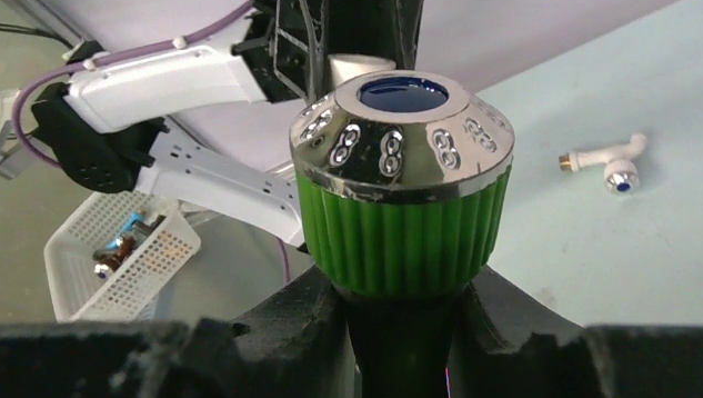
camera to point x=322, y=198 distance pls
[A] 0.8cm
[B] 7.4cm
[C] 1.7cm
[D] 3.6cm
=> [B] 7.4cm
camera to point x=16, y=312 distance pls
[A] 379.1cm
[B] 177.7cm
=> [B] 177.7cm
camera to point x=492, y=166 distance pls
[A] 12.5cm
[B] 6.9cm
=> [B] 6.9cm
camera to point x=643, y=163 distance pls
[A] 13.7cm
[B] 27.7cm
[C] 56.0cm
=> [C] 56.0cm
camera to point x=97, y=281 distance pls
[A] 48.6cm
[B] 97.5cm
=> [B] 97.5cm
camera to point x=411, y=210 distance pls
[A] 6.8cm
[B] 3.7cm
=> [A] 6.8cm
